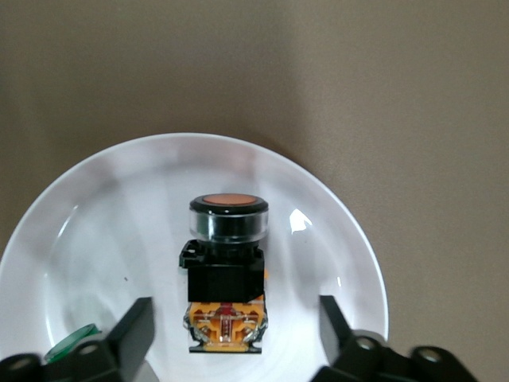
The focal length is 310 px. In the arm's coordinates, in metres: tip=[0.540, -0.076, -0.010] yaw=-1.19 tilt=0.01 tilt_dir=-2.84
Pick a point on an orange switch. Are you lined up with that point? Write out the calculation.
Orange switch: pixel (226, 267)
Going straight down, the gripper lands at: (236, 304)
Offset right in the image ≈ -0.001 m
Offset up in the image ≈ 0.034 m
Image right, in the arm's axes = (cos(yaw), sin(yaw)) = (cos(-1.19), sin(-1.19)) = (0.372, -0.928)
Image up, in the arm's axes = (-sin(yaw), cos(yaw)) = (0.928, 0.372)
Move = offset right × image right + offset up × image up = -0.001 × (0.372, -0.928) + 0.034 × (0.928, 0.372) = (0.031, 0.014) m
Target = tip + move = (0.540, -0.076) + (0.031, 0.014) = (0.571, -0.062) m
Distance to move = √(0.031² + 0.014²) = 0.034 m
Lined up (within 0.02 m)? 0.034 ≥ 0.02, so no
